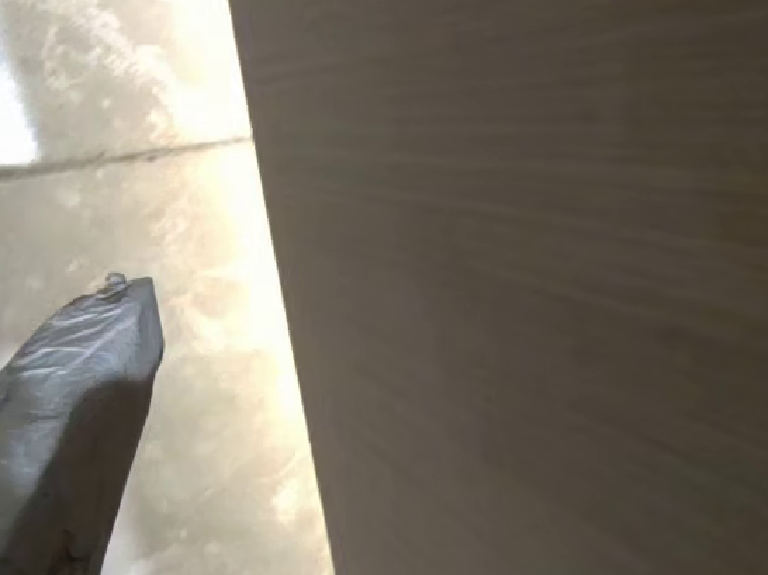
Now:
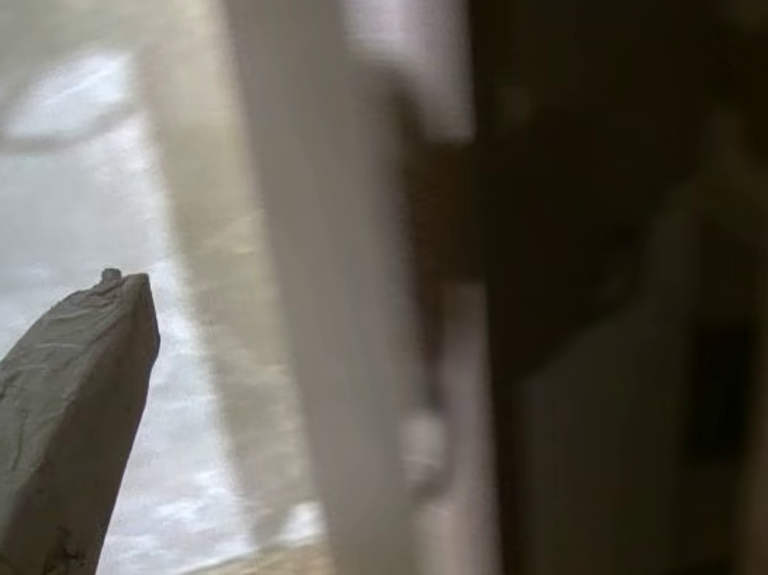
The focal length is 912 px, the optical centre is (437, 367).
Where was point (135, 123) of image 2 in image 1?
out of view
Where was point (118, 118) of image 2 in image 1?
out of view
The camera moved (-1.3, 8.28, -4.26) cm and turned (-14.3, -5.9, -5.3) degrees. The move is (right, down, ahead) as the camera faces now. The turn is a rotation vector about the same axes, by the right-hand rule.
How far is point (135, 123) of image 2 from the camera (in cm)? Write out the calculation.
In image 1: out of view, so can't triangulate
Depth by eye ≈ 58.3 cm
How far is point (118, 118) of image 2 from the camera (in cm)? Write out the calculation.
In image 1: out of view, so can't triangulate
Depth by eye ≈ 57.8 cm
